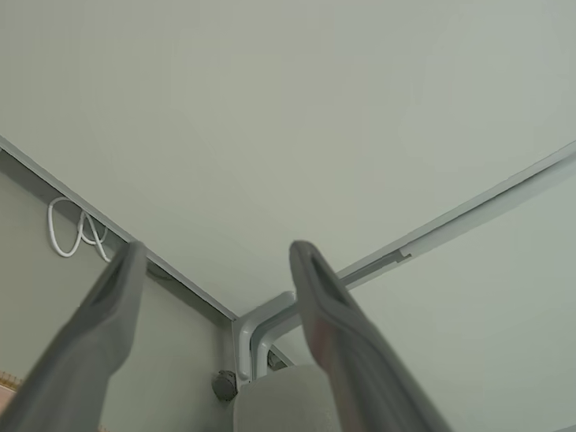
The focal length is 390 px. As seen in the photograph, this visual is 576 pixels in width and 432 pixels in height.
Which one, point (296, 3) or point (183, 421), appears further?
point (183, 421)

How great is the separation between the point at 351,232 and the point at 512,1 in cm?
47.0

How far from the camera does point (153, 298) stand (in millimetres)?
853

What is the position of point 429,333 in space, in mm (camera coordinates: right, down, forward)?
(372, 312, 1076)

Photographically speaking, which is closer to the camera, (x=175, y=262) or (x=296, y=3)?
(x=296, y=3)

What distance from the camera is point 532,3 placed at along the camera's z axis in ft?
2.08

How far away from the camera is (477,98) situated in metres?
0.71

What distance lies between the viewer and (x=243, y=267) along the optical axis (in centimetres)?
87.8

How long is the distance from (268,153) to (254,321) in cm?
46.5

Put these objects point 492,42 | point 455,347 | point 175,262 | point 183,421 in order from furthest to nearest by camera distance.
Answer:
1. point 455,347
2. point 175,262
3. point 183,421
4. point 492,42

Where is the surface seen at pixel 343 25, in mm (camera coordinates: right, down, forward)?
(84, -291, 609)

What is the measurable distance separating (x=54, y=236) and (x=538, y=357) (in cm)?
130.6

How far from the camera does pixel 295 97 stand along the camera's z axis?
66.3cm

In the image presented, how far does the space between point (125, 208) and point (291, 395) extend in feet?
1.54

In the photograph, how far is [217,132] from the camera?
2.217 feet

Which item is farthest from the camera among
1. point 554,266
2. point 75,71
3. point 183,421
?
point 554,266

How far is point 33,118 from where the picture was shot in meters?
0.61

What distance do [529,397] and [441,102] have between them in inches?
42.75

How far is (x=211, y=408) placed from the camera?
823 mm

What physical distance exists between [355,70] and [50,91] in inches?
19.80

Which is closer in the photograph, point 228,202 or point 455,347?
point 228,202

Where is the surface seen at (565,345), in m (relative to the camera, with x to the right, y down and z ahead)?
(0.761, 0.359, 1.147)

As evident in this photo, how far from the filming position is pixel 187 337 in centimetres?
88.3
